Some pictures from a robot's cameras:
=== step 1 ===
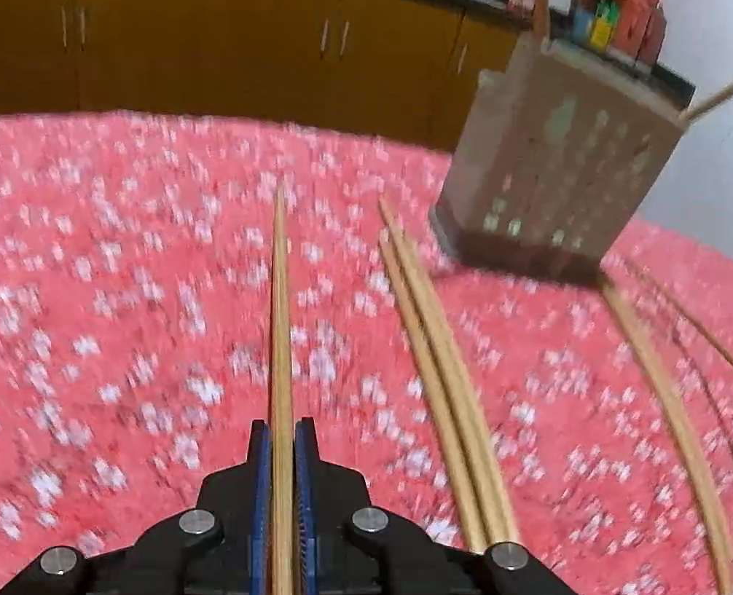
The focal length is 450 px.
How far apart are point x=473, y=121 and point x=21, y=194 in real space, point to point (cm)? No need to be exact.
29 centimetres
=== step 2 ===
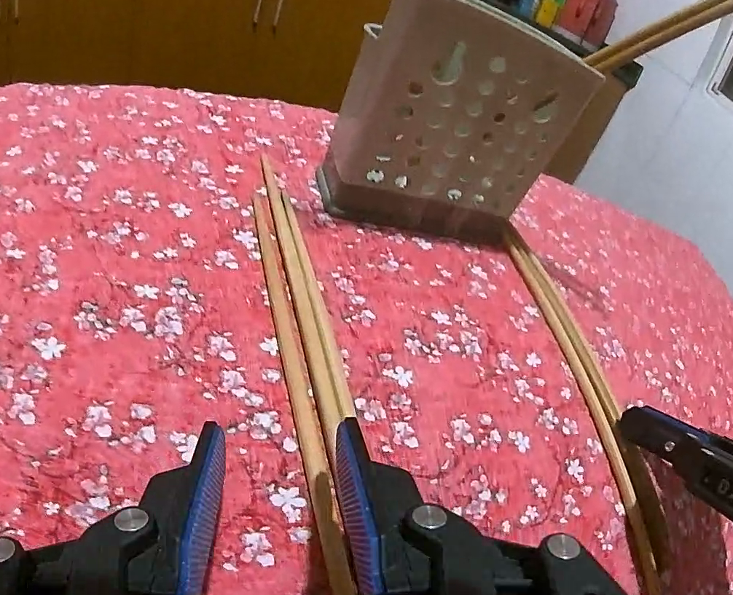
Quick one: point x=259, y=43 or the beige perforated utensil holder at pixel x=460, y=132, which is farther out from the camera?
point x=259, y=43
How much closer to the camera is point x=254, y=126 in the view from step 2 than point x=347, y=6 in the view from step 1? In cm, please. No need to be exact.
79 centimetres
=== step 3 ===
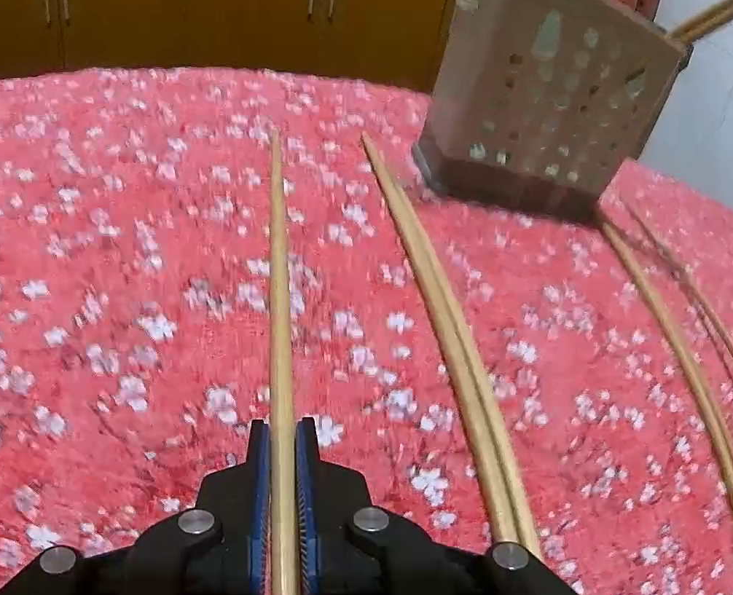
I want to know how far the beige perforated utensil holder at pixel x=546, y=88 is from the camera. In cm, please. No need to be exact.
21 centimetres
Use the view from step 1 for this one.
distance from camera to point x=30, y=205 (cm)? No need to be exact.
21 centimetres
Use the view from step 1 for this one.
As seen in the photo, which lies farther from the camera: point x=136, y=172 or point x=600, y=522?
point x=136, y=172
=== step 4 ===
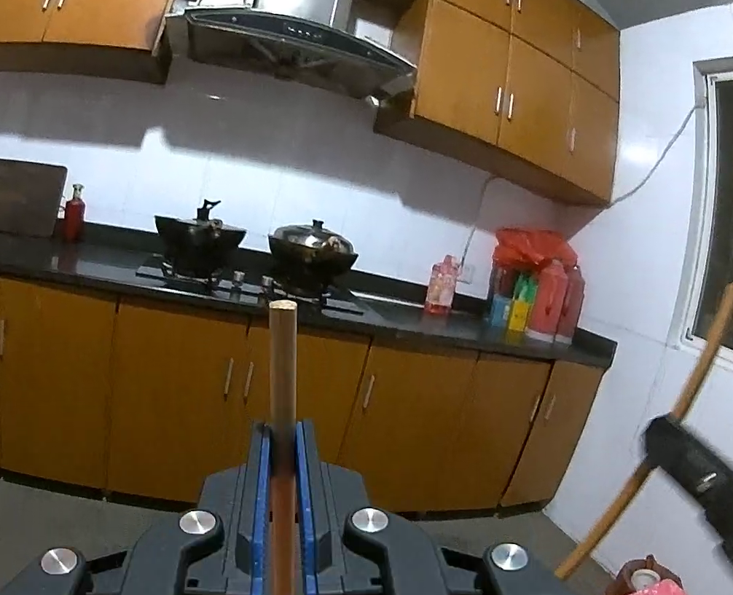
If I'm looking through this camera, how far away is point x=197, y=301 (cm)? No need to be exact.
118 centimetres
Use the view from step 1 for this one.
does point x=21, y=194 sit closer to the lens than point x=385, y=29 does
yes
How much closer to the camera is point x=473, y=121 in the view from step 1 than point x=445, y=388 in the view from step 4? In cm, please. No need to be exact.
126 centimetres
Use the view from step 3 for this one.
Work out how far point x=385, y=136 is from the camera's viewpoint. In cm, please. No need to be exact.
29 centimetres
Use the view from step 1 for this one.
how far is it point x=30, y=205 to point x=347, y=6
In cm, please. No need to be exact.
118 centimetres
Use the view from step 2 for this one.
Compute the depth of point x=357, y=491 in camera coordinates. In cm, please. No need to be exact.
9 centimetres
